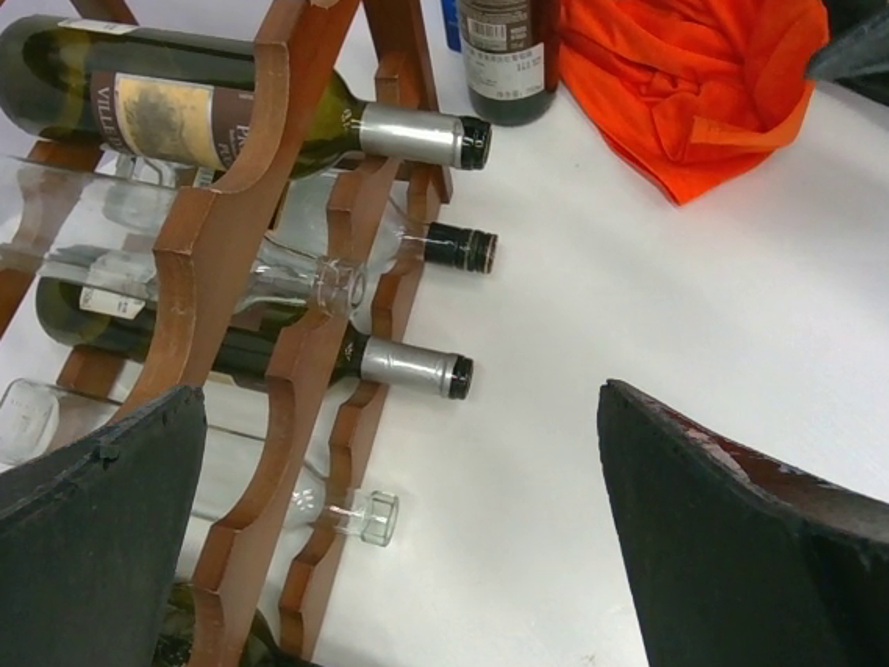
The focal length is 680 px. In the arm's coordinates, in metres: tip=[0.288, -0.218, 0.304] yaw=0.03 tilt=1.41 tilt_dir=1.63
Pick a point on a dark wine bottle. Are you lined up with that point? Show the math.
Dark wine bottle: pixel (500, 67)
Going straight down, the gripper lands at: (495, 586)
Gap right in the image ≈ 0.034 m
Gap up in the image ≈ 0.345 m
Image right, in the arm's axes = (cos(yaw), sin(yaw)) = (cos(0.03), sin(0.03)) = (1.000, 0.030)
Image up, in the arm's axes = (-sin(yaw), cos(yaw)) = (-0.030, 1.000)
Move = gap right × image right + gap up × image up = 0.034 × (1.000, 0.030) + 0.345 × (-0.030, 1.000) = (0.024, 0.346) m
New position = tip + move = (0.288, -0.218) + (0.024, 0.346) = (0.312, 0.128) m
Distance to move = √(0.024² + 0.346²) = 0.347 m
Lined up (within 0.02 m)? 0.347 ≥ 0.02, so no
